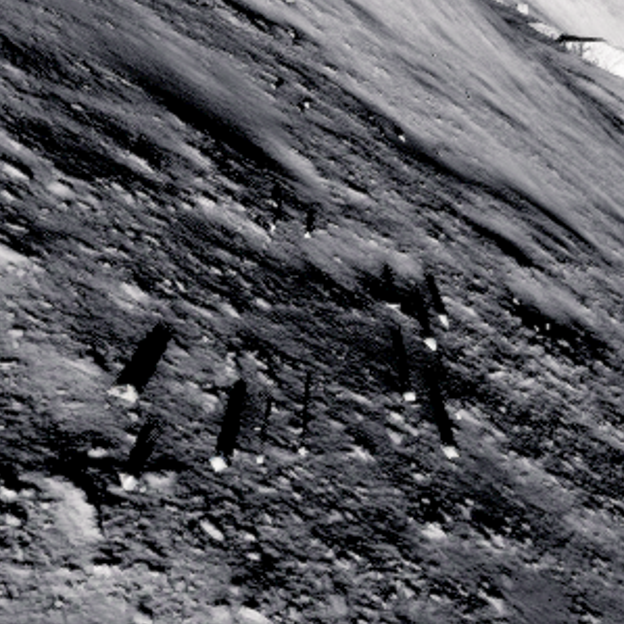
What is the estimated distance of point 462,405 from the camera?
285cm

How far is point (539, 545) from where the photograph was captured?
2235mm

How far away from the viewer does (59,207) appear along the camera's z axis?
2.48 meters

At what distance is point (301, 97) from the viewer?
5.31m

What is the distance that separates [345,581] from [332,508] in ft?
0.82

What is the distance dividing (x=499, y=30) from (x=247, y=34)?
9.81 metres

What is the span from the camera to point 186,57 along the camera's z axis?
182 inches

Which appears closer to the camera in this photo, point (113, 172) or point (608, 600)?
point (608, 600)

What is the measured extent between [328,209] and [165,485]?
242cm

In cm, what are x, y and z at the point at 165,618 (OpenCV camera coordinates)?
(-29, 63, 135)

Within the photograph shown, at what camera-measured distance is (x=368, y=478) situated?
6.77 ft

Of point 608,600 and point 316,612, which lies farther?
point 608,600

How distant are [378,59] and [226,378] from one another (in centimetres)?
630

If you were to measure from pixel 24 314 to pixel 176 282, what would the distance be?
2.05 ft

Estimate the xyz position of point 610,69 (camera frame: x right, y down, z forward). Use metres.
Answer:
(12.80, -10.20, 28.16)

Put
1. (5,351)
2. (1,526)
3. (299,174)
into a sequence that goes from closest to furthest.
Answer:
(1,526) → (5,351) → (299,174)

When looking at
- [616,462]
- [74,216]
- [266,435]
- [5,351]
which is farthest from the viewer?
[616,462]

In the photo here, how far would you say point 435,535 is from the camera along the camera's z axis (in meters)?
1.99

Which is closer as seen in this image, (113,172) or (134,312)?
(134,312)

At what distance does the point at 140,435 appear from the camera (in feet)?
5.72

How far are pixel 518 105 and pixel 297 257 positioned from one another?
8.44 meters

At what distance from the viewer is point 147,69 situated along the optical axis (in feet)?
13.3

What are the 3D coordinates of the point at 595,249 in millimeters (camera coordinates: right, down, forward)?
(2927, -631, 6614)
